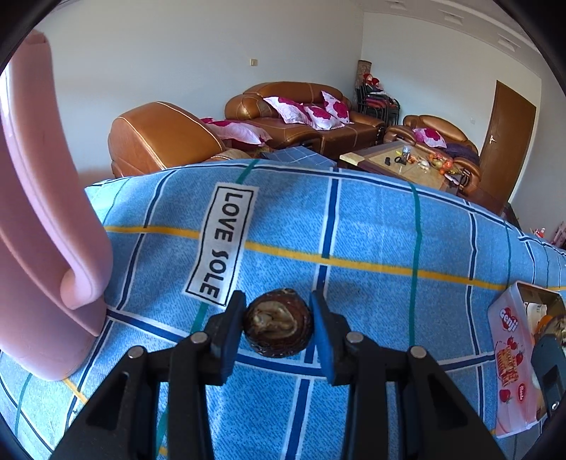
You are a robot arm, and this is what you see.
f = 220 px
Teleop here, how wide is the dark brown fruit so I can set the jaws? 1.3 inches
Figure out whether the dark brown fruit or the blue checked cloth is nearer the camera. The dark brown fruit
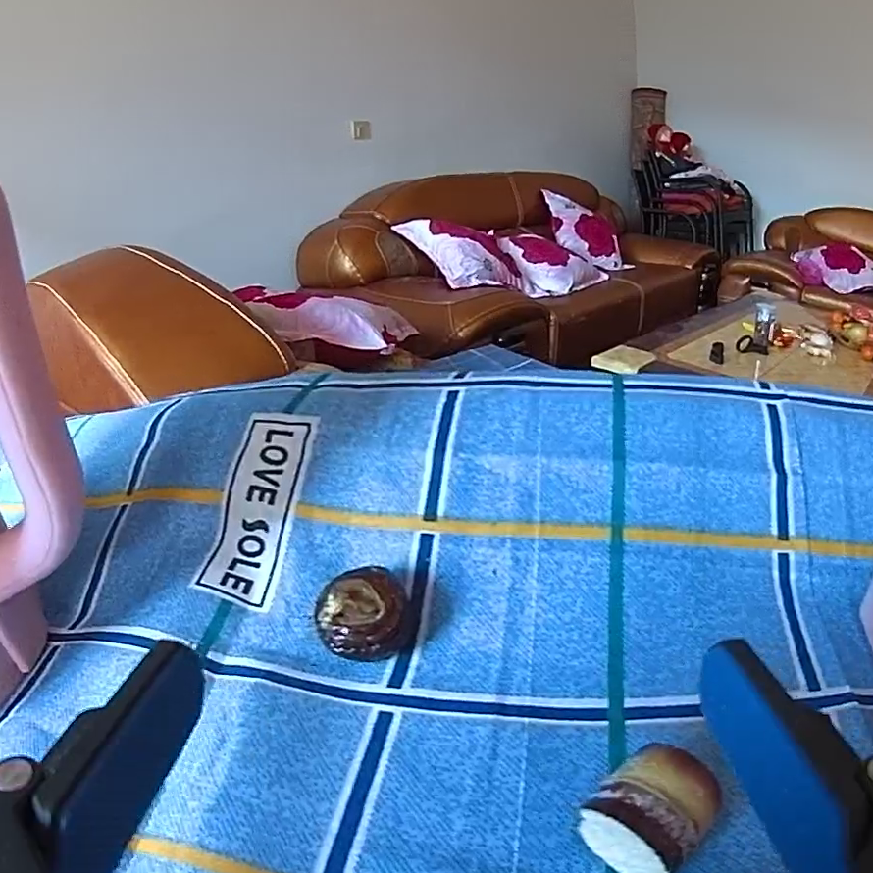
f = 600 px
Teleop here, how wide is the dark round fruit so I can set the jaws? 1.4 inches
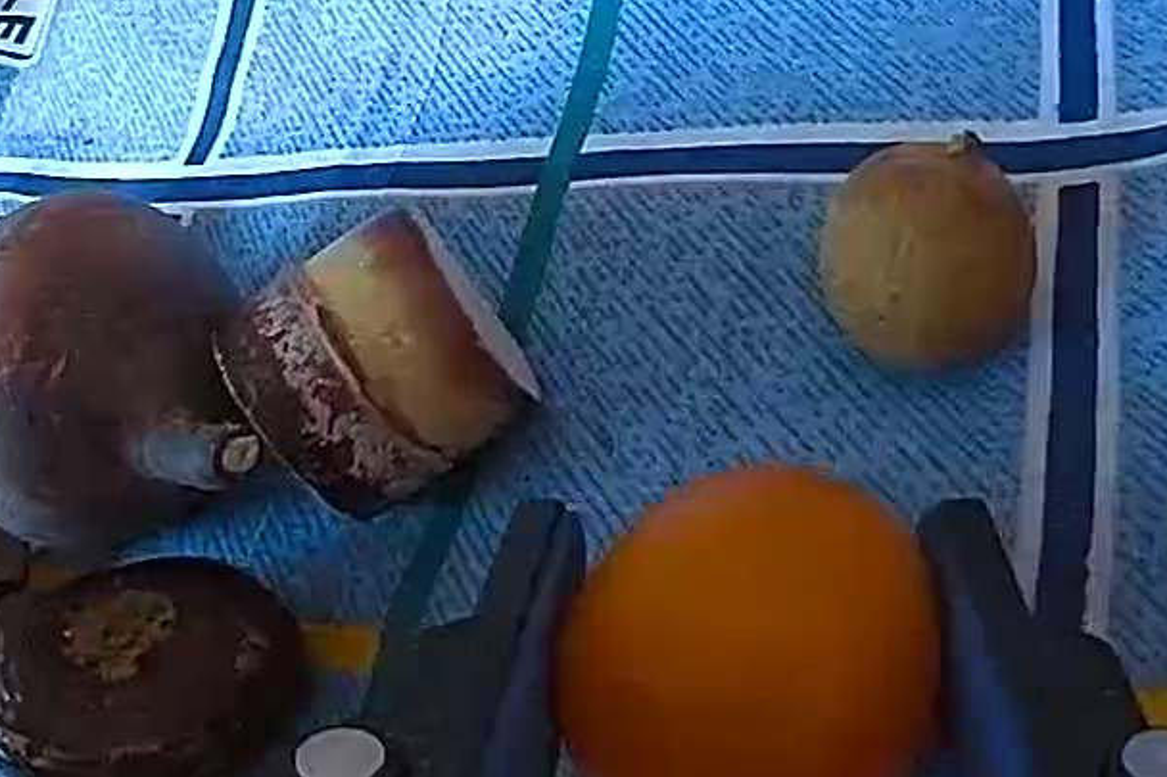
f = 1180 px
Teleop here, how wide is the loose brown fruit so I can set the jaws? 1.0 inches
